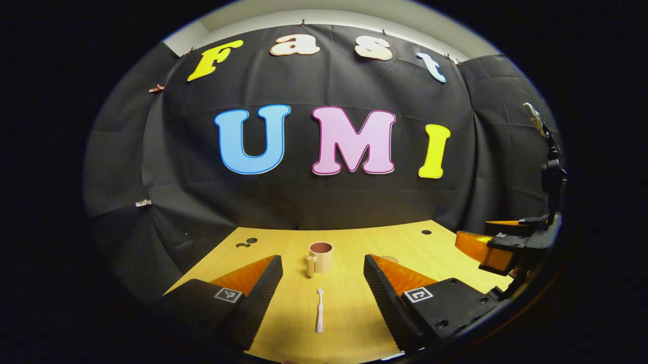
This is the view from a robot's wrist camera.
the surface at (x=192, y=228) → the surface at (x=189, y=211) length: 10 cm
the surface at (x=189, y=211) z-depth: 58 cm
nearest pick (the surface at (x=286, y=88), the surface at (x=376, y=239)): the surface at (x=286, y=88)
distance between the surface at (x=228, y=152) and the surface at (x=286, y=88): 40 cm
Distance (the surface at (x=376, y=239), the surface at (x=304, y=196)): 39 cm
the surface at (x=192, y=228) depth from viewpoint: 58 cm
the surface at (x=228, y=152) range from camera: 60 cm
